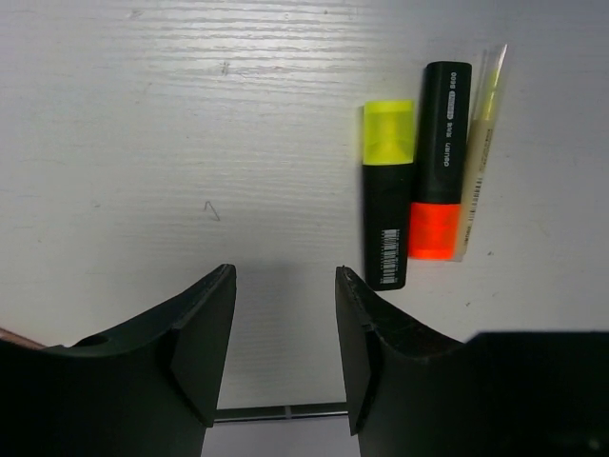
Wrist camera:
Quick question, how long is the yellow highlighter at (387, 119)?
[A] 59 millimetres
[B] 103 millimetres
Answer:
B
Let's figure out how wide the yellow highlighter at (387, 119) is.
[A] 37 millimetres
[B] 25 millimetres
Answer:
B
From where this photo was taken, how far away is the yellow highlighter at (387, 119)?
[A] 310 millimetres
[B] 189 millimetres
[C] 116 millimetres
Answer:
B
